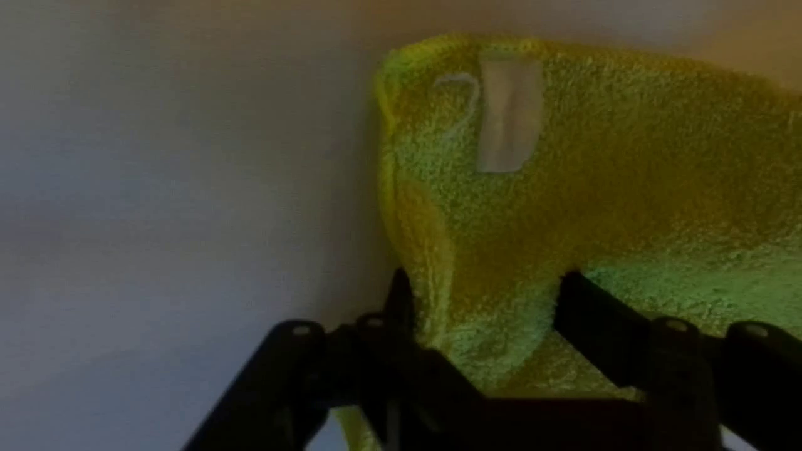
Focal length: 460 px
The estimated width of the pale tag is 2.1 centimetres.
Judging from the image, the pale tag is about 4.0 centimetres long.
